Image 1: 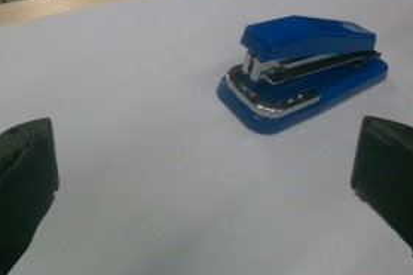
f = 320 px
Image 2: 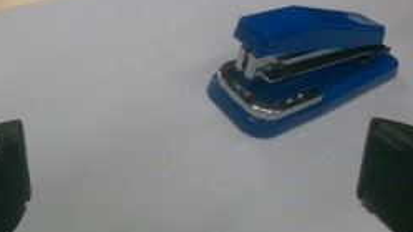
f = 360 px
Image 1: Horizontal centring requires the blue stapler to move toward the left.
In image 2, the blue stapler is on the right.
